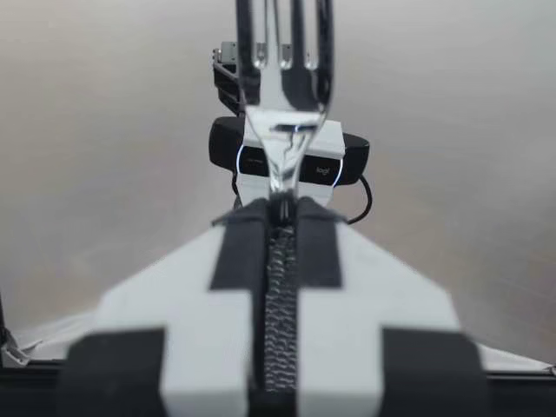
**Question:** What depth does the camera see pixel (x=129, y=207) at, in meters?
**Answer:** Close to 0.690 meters.

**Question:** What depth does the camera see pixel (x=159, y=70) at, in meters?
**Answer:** Close to 0.631 meters.

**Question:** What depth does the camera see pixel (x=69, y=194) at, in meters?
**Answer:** Close to 0.661 meters.

